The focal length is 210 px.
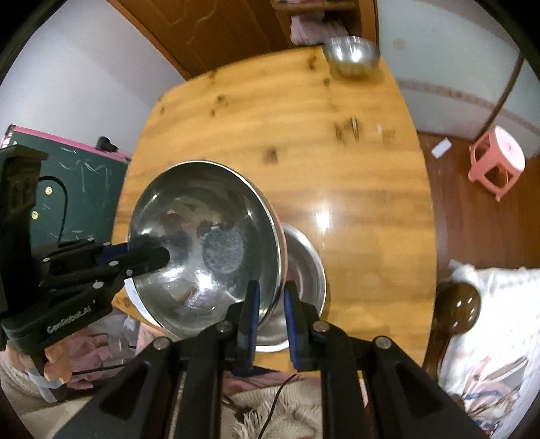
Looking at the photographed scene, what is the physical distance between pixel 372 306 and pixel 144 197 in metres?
0.265

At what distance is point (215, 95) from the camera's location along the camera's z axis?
0.398 m

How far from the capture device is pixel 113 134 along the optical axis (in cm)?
79.5

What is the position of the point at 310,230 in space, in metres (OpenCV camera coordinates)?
(0.052, -0.002, 0.266)

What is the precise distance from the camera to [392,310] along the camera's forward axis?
8.28 inches

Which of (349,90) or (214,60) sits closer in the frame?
(349,90)

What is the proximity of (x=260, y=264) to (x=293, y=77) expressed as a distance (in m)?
0.397

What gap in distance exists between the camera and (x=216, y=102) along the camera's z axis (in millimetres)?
389

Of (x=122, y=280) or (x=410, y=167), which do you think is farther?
(x=410, y=167)

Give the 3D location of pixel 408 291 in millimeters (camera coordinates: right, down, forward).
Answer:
(172, 73, 208)

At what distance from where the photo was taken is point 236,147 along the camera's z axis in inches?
13.21

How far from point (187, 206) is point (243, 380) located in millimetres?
339

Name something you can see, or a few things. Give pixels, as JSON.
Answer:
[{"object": "dark chair knob", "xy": [459, 304]}]

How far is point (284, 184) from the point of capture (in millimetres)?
291

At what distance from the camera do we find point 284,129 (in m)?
0.312

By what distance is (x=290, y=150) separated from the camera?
29.9cm

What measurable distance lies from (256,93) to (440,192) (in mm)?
976

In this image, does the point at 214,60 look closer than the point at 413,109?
No
